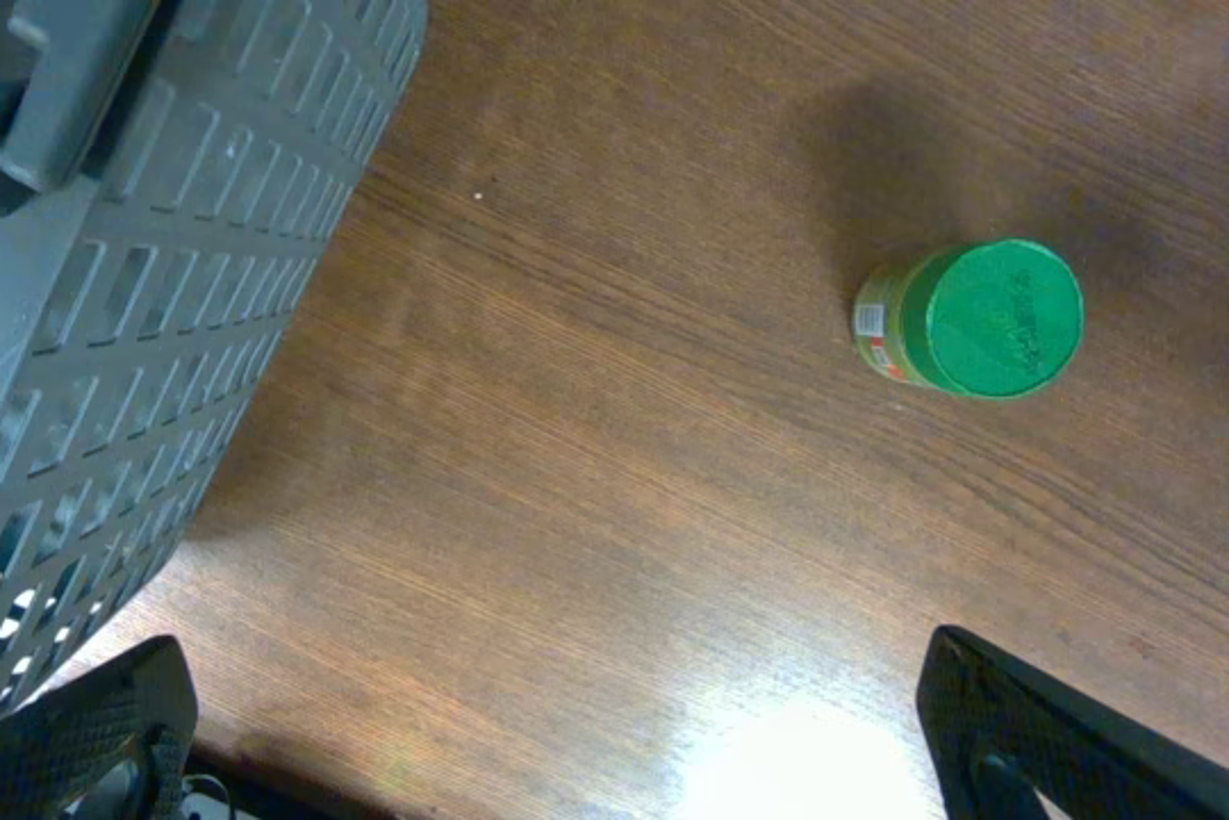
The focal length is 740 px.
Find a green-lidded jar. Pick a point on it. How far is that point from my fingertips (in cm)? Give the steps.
Where the fingertips would meet: pixel (556, 674), depth ≈ 9.5 cm
Green-lidded jar: pixel (972, 317), depth ≈ 30.4 cm
Ahead = object depth − fingertip depth = 30.4 − 9.5 = 20.9 cm
Right of the fingertips ≈ 17.0 cm
Down from the fingertips ≈ -7.3 cm
Straight-line distance = √(ahead² + right² + down²) = √(20.9² + 17.0² + (-7.3)²) = 27.9 cm
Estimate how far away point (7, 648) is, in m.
0.233
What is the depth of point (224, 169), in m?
0.203
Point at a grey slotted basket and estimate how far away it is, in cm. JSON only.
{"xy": [121, 292], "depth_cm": 18.3}
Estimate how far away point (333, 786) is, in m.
0.425
